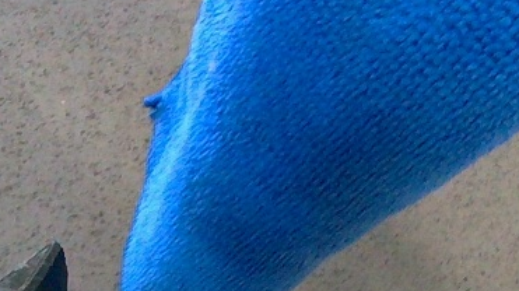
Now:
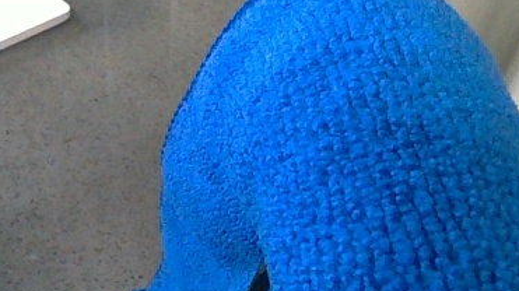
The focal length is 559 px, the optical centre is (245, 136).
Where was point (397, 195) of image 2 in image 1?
moved
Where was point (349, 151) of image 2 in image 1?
moved
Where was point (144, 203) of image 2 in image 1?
hidden
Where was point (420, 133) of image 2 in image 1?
moved
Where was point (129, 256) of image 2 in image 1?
hidden
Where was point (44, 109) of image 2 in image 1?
out of view
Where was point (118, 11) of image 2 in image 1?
out of view
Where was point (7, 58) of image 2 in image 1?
out of view
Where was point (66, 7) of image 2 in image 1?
out of view
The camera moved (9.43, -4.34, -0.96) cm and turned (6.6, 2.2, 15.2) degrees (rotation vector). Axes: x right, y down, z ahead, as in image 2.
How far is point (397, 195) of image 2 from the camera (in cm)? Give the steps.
Same point in image 1: it moved, so can't triangulate
Estimated depth ~ 6.3 cm
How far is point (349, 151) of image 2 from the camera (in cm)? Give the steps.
Same point in image 1: it moved, so can't triangulate
Estimated depth ~ 6.6 cm
